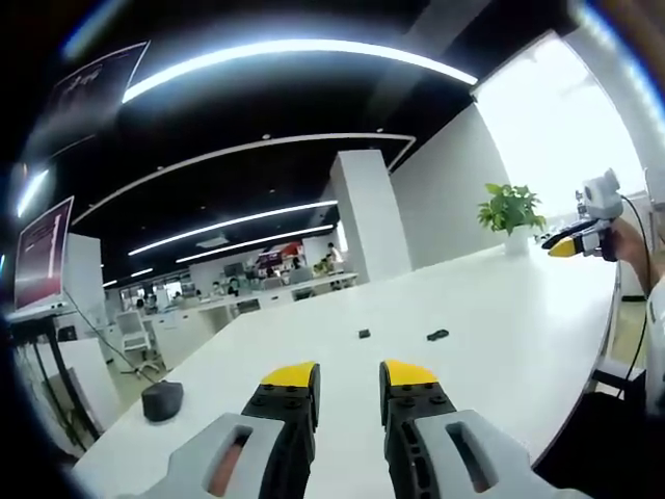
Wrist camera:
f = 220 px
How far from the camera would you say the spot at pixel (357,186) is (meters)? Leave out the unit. 3.22
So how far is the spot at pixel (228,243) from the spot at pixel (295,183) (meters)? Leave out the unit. 2.28
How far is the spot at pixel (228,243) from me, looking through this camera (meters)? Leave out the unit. 4.73
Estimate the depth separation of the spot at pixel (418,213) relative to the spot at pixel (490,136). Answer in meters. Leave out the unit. 1.75
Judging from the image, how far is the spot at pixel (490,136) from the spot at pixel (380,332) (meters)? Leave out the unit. 2.73
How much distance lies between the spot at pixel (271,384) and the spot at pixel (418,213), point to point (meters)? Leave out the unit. 3.84
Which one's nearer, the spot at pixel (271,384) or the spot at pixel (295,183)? spot at pixel (271,384)
